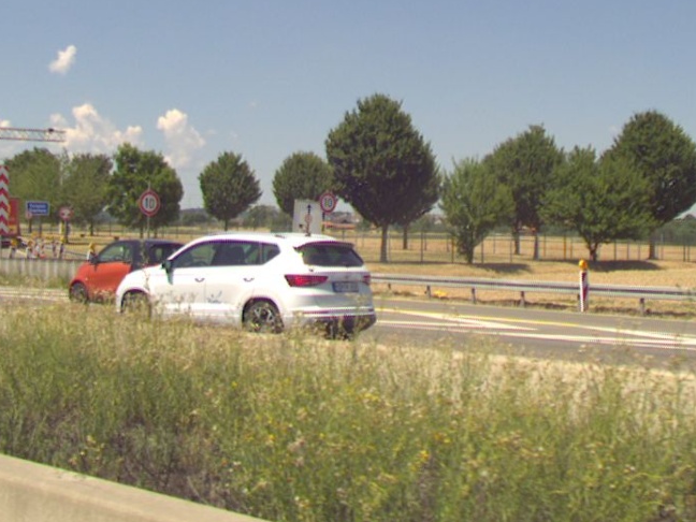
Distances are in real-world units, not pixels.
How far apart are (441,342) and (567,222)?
5832 centimetres

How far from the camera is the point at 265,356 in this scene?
14207mm

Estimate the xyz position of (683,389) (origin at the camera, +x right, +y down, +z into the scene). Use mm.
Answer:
(3489, 1286, 11402)

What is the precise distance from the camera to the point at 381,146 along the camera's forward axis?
65.6 meters

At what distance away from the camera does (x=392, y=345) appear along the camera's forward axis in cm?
1495

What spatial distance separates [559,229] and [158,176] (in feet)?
88.8

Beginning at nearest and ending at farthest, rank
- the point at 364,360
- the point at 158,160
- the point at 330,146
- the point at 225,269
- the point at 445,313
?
the point at 445,313 < the point at 364,360 < the point at 225,269 < the point at 330,146 < the point at 158,160

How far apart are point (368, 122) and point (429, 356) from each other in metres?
52.8

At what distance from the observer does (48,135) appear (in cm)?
5150

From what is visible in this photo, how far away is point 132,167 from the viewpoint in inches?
2860

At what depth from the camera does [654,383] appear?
11854mm

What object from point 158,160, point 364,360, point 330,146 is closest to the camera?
point 364,360

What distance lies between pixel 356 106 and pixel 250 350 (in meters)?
54.1

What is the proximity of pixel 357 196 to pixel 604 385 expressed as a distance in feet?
182

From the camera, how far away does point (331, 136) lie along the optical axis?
68.0 meters

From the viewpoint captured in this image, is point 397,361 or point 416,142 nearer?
point 397,361

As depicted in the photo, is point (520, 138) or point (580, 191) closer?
point (580, 191)

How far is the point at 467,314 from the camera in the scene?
14.1 ft

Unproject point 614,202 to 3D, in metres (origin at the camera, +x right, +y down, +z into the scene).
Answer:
(17.63, -3.82, 71.56)

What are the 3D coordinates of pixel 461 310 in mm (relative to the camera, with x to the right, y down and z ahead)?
(444, 187, 4256)

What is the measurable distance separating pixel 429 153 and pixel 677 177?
22846 millimetres

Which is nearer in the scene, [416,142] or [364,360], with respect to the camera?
[364,360]

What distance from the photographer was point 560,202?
2873 inches
